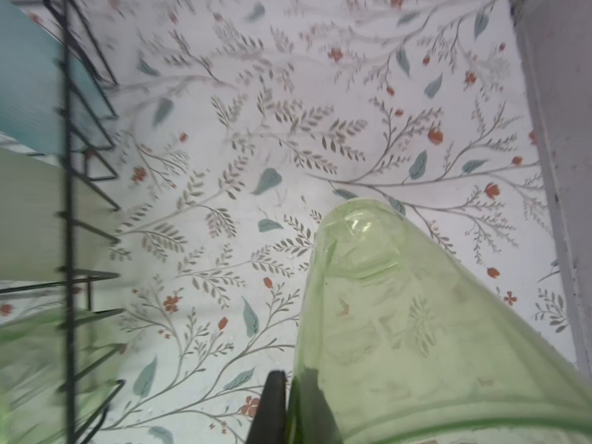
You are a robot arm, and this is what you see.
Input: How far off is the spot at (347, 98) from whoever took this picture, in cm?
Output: It's 28.8 cm away.
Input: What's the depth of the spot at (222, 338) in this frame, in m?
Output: Roughly 0.245 m from the viewpoint.
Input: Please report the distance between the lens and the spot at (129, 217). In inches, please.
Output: Somewhere near 10.1 in.
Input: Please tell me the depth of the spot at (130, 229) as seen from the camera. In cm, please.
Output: Maybe 25.4 cm.
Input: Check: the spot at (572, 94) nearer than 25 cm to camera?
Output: no
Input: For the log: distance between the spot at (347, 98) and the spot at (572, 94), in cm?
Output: 25.8 cm or so.
